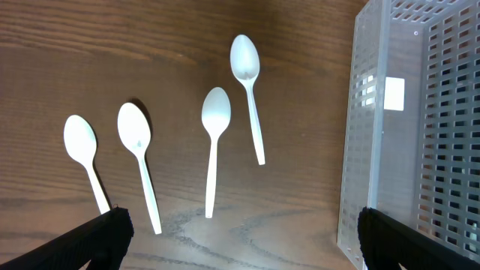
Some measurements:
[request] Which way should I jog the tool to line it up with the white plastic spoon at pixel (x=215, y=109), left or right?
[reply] left
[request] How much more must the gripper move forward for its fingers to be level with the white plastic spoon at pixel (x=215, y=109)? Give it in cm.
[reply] 22.7 centimetres
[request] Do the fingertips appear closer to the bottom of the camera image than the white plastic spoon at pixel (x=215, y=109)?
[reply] yes
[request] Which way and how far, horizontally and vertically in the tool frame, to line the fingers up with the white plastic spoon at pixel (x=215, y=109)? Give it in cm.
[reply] left 3.4 centimetres and down 3.7 centimetres
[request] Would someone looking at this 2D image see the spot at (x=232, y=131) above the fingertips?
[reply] yes
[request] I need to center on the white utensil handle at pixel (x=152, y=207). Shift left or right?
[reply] left
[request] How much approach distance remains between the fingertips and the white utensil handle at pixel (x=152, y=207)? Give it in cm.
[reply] 16.6 centimetres
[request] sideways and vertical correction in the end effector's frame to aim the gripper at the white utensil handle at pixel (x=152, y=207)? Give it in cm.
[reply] left 11.3 centimetres and down 14.6 centimetres
